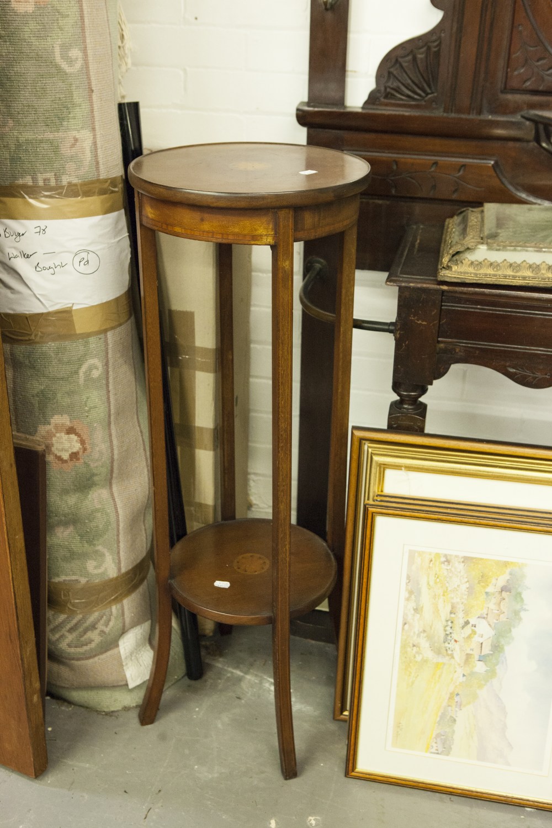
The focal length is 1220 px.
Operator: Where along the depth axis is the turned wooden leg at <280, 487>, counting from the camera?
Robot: The depth is 1.79 m.
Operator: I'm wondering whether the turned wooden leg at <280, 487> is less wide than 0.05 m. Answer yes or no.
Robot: yes
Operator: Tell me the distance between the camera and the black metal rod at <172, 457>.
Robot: That's 2.06 m.
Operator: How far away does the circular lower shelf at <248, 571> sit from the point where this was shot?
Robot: It's 2.02 m away.
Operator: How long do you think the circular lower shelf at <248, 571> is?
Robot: It's about 0.27 m long.
